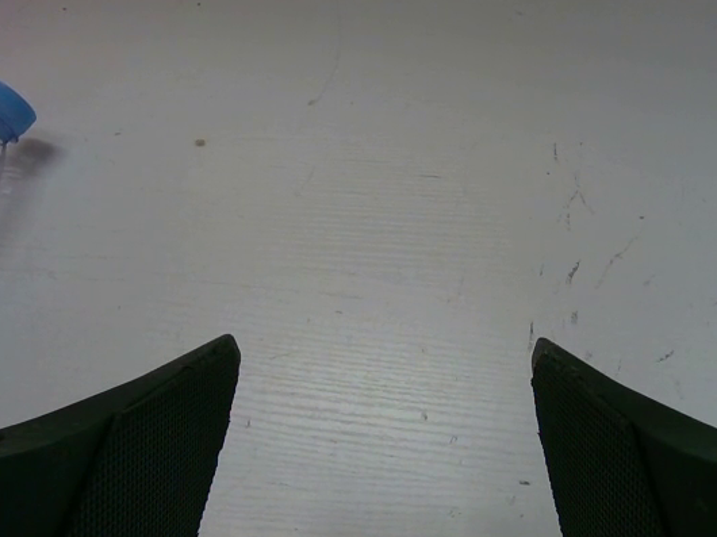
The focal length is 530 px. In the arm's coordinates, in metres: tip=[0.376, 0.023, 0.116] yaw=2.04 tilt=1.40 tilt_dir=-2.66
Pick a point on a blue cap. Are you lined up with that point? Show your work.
Blue cap: pixel (0, 108)
Going straight down, the gripper lands at: (398, 441)
Gap right in the image ≈ -0.220 m
Gap up in the image ≈ 0.169 m
Image right, in the arm's axes = (cos(yaw), sin(yaw)) = (cos(2.04), sin(2.04)) = (-0.452, 0.892)
Image up, in the arm's axes = (-sin(yaw), cos(yaw)) = (-0.892, -0.452)
Move = gap right × image right + gap up × image up = -0.220 × (-0.452, 0.892) + 0.169 × (-0.892, -0.452) = (-0.051, -0.273) m
Target = tip + move = (0.376, 0.023) + (-0.051, -0.273) = (0.325, -0.250) m
Length of the move = √((-0.051)² + (-0.273)²) = 0.278 m
Lined up (within 0.02 m)? 0.278 ≥ 0.02, so no
